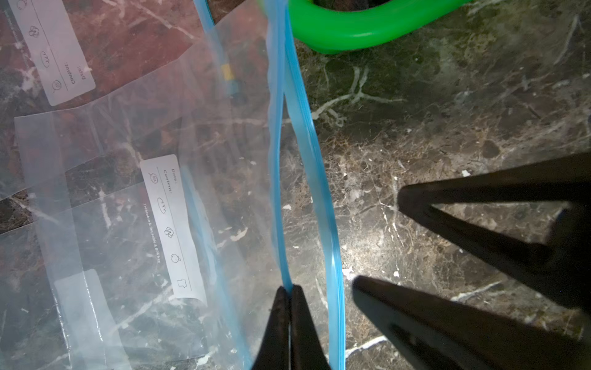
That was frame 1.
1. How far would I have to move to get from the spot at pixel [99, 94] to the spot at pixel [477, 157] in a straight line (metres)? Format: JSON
{"estimate_m": 0.383}
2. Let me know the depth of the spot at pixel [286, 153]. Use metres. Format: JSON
{"estimate_m": 0.209}
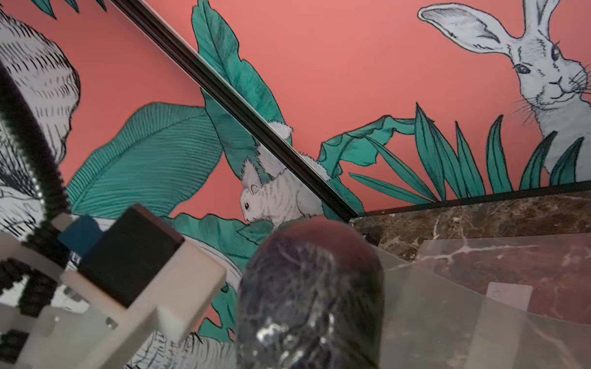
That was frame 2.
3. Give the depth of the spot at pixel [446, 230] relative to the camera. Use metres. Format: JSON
{"estimate_m": 0.542}
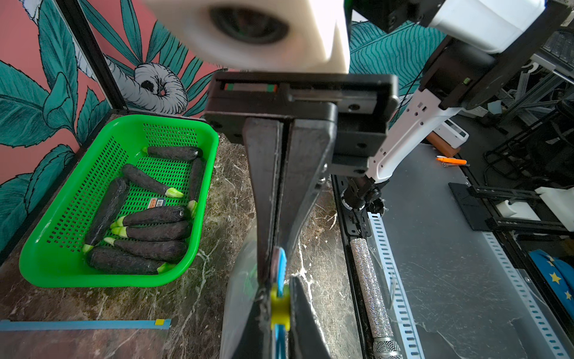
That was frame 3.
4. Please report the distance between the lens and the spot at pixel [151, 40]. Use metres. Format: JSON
{"estimate_m": 0.569}
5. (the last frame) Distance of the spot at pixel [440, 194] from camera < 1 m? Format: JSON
{"estimate": true}
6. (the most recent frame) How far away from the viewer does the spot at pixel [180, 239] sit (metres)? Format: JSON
{"estimate_m": 0.432}
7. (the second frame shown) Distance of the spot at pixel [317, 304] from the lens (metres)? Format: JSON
{"estimate_m": 0.067}
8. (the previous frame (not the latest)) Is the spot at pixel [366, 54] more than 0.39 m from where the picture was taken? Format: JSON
{"estimate": true}
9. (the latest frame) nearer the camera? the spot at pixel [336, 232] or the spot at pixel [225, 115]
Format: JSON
{"estimate": "spot at pixel [225, 115]"}
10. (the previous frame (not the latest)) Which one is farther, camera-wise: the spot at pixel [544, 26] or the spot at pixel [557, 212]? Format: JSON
{"estimate": "spot at pixel [557, 212]"}
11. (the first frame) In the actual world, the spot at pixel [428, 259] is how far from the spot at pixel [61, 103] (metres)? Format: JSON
{"estimate_m": 0.406}
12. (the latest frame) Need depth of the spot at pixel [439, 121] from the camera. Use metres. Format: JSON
{"estimate_m": 0.335}
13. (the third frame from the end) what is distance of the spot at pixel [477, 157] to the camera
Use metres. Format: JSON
{"estimate_m": 0.200}
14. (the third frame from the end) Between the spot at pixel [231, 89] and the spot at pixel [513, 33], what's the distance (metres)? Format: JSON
{"estimate_m": 0.270}
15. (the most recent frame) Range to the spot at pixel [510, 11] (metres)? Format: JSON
{"estimate_m": 0.200}
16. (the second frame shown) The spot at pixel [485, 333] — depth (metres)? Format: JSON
{"estimate_m": 0.385}
